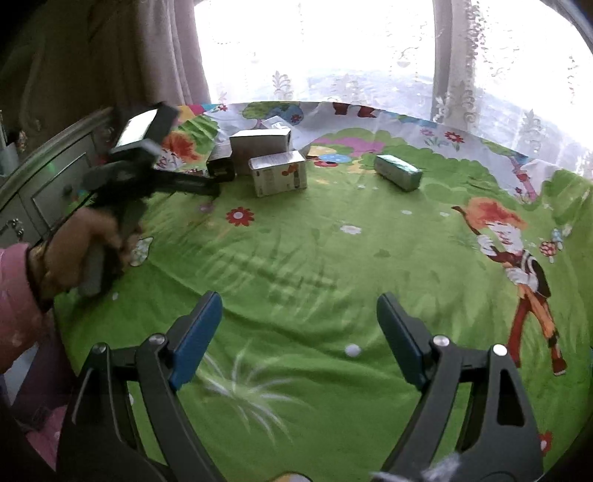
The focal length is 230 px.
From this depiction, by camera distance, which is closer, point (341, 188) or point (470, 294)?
point (470, 294)

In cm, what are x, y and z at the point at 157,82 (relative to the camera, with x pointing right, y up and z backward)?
(-33.7, 35.4, -37.6)

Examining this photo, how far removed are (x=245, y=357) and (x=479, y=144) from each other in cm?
53.3

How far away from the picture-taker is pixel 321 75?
1.518 feet

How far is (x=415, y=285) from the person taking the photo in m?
0.17

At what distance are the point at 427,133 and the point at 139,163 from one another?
0.48 metres

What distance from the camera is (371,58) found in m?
0.39

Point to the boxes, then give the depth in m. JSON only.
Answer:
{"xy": [277, 173], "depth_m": 0.279}

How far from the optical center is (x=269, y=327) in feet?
0.51

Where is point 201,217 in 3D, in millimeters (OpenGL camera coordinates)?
(-123, 19, -269)

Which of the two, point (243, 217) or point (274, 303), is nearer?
point (274, 303)

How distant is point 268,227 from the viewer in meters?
0.24

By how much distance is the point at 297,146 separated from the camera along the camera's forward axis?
0.34m

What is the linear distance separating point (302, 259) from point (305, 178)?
0.429 feet

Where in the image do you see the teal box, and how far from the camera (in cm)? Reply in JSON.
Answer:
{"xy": [398, 171], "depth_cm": 28.1}

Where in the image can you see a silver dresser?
[40, 177]

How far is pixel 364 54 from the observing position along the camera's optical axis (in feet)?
1.28

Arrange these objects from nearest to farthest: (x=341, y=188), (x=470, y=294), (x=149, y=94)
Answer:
1. (x=470, y=294)
2. (x=341, y=188)
3. (x=149, y=94)

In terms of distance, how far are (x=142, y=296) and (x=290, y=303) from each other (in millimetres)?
146

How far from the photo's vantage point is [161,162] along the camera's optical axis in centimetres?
40.0
